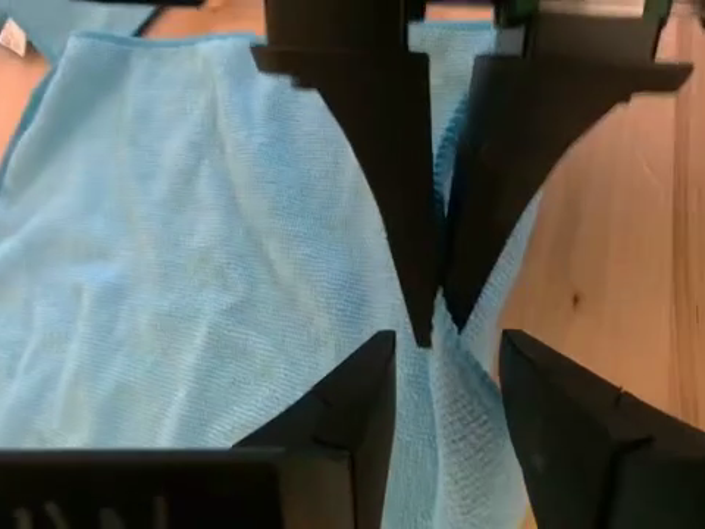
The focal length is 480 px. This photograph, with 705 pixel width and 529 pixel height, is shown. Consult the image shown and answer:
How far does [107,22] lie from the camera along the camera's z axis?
12.83 inches

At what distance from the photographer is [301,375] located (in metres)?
0.196

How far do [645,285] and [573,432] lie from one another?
0.110 meters

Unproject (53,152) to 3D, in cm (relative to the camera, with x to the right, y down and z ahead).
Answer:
(-18.6, -7.0, 31.6)

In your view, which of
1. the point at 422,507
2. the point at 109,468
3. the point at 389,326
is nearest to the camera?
the point at 109,468

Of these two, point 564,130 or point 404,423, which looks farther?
point 404,423

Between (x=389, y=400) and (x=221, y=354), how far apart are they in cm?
14.7

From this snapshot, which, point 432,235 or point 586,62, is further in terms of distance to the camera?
point 432,235

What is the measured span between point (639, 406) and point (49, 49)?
40.3 cm

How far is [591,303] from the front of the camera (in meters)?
0.157

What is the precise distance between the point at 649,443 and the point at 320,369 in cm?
15.0

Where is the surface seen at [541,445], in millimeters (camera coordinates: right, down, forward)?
(32, 31, 77)

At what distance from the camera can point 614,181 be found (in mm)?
164

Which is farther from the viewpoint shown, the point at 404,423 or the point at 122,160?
the point at 122,160

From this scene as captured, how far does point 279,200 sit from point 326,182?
0.025 m

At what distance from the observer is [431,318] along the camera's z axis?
0.387 feet

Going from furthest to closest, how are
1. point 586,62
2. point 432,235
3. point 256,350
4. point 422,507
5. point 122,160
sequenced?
point 122,160
point 256,350
point 422,507
point 432,235
point 586,62

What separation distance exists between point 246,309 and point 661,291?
166mm

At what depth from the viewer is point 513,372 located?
0.290 feet

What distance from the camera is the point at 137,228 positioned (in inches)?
10.36

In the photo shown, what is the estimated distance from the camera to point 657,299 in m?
0.148

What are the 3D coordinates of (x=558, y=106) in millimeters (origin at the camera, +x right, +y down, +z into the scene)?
(38, -29, 83)

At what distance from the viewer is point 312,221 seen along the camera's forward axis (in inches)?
8.50
